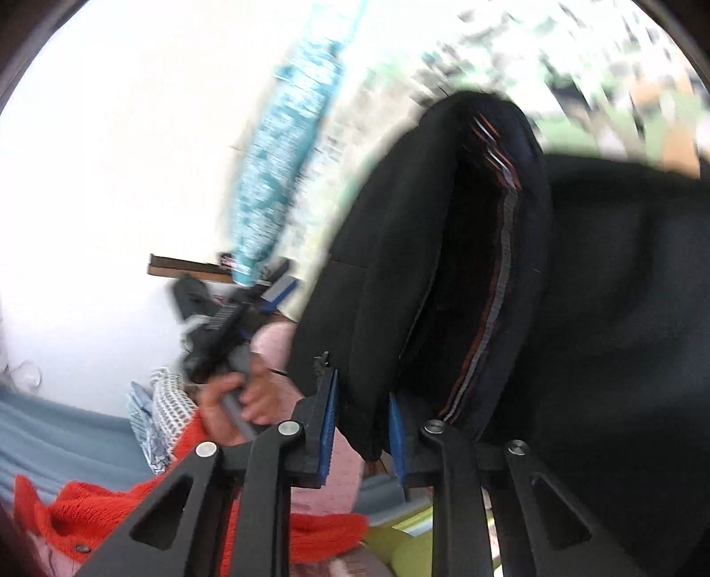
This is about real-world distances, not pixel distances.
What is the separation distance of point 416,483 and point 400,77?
0.461 meters

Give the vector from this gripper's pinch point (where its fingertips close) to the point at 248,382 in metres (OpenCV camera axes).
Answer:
(-0.124, 0.049, 0.149)

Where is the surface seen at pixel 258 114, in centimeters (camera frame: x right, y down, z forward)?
(-37.5, -70.7, 78.0)

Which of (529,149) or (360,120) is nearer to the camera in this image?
(529,149)

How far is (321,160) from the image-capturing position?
557 mm

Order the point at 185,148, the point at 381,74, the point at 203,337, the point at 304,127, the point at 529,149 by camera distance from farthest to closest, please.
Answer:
the point at 185,148, the point at 304,127, the point at 381,74, the point at 203,337, the point at 529,149

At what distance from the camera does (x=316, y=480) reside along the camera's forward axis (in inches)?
2.41

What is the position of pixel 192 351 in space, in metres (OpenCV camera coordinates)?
(-0.173, 0.048, 0.242)

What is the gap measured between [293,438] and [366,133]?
43.8 centimetres

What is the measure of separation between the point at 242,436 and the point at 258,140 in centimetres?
84.5

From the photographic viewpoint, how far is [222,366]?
10.76 inches

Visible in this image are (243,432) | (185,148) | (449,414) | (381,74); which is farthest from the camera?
(185,148)

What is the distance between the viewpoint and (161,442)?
0.680 meters

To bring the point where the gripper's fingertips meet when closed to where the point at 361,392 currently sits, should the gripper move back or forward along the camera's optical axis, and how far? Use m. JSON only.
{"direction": "back", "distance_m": 0.025}

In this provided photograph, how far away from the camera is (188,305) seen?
0.254 metres

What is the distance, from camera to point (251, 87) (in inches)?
29.01

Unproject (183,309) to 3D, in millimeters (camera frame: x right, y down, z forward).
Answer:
(-191, 4, 254)

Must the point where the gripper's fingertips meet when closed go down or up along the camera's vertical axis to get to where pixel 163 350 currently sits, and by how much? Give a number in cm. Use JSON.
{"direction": "down", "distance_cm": 16.9}

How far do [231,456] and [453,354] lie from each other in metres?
0.098

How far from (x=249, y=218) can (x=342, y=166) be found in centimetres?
39.1

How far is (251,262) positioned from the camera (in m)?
0.722

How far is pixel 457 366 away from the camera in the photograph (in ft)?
0.377

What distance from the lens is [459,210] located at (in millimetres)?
116

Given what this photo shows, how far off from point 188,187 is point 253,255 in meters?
0.440

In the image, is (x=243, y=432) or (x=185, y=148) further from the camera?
(x=185, y=148)

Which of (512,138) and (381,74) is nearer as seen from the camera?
(512,138)

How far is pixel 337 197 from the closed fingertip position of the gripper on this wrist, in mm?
378
